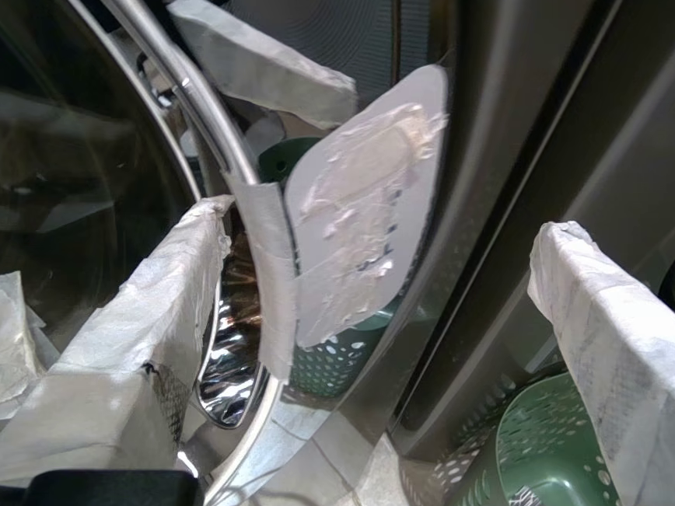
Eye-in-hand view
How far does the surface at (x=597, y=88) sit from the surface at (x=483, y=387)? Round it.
Approx. 12 in.
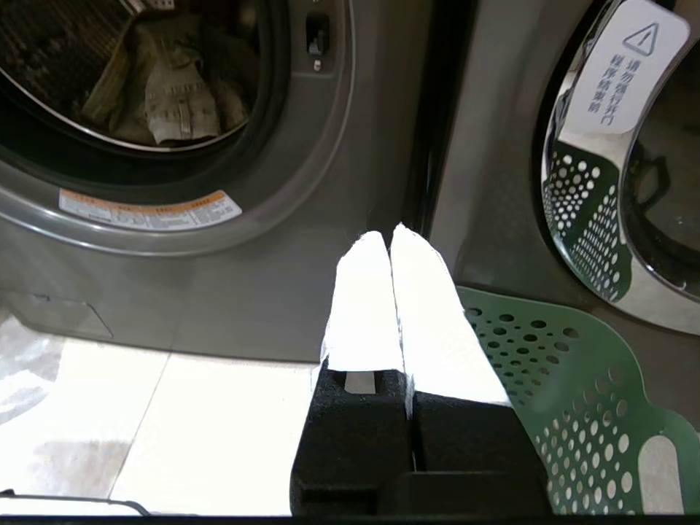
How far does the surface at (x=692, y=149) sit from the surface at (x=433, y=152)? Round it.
Approx. 9 in.
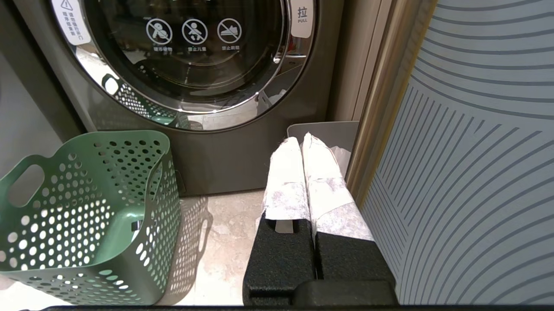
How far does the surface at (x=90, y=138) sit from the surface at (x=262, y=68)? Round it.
Approx. 19 in.
